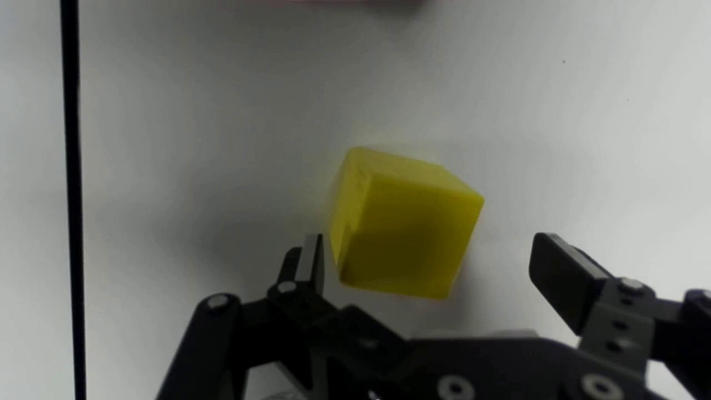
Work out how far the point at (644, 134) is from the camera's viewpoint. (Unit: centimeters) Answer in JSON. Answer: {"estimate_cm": 20.4}
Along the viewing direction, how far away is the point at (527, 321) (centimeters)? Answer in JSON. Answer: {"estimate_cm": 23.9}
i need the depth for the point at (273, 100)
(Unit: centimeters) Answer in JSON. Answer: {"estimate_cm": 17.4}
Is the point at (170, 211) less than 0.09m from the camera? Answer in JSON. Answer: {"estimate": false}
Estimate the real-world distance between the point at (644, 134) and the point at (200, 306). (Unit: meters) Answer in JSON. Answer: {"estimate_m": 0.231}
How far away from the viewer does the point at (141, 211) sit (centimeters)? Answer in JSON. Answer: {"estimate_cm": 18.4}
